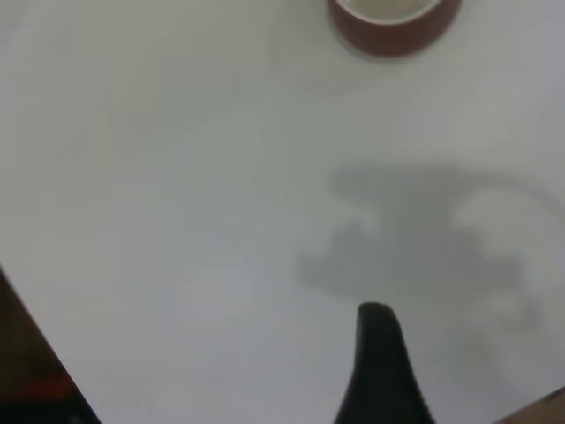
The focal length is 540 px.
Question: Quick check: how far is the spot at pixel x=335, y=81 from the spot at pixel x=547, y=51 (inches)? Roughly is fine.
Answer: Estimated: 6 in.

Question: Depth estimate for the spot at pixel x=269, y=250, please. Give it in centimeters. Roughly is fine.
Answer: Roughly 44 cm from the viewpoint.

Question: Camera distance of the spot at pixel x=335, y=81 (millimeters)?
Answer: 418 mm, roughly.

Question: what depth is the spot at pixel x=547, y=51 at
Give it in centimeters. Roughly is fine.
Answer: I'd estimate 38 cm.

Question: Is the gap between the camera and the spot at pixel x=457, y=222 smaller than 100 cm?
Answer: yes

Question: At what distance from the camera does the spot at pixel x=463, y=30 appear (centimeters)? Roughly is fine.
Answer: The spot at pixel x=463, y=30 sits about 39 cm away.

